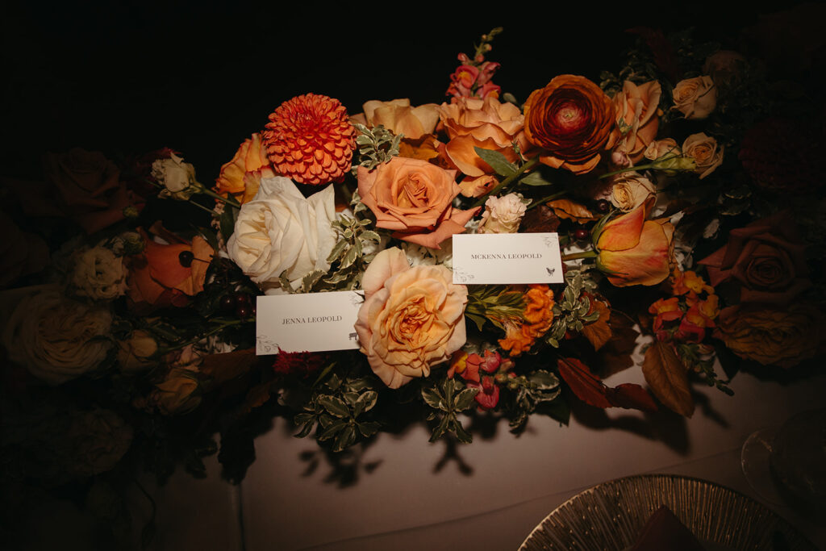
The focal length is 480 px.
The depth at the orange dahlia is 40.1 cm.
The point at (160, 277) is at a depth of 41.9 cm.
A straight line from the white place card at (506, 259) to the orange dahlia at (310, 139) would be 19.2 cm long.
The distance between the lens and the white place card at (506, 259) is 41.3 cm.
The depth at the blush rose bloom at (408, 318) is 37.2 cm.
